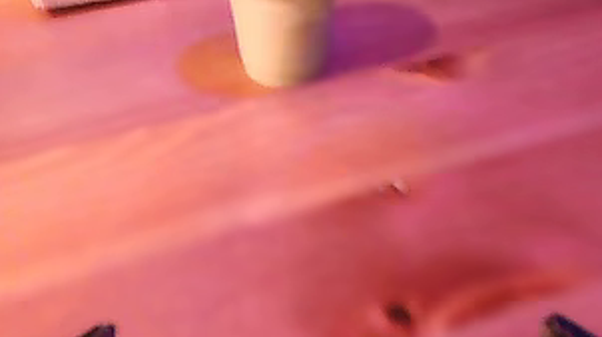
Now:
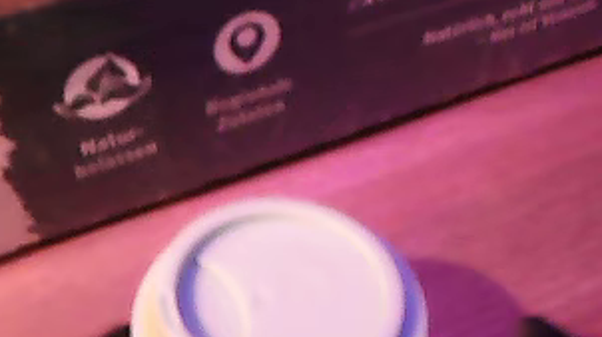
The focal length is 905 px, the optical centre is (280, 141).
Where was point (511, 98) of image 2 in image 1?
out of view
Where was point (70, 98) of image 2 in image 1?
out of view
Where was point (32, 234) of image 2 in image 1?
out of view
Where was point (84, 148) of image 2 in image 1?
out of view
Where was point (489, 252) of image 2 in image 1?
[419, 0]
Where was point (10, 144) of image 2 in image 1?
out of view
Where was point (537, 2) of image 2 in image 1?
out of view
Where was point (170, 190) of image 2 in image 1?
out of view
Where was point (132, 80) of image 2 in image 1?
out of view
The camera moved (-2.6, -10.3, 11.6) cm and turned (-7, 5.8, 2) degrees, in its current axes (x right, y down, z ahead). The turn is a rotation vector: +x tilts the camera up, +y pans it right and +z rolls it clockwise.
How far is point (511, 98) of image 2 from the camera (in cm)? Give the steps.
Same point in image 1: out of view, so can't triangulate
Depth ≈ 20.1 cm
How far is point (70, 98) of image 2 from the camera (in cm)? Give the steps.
Same point in image 1: out of view, so can't triangulate
Depth ≈ 14.8 cm
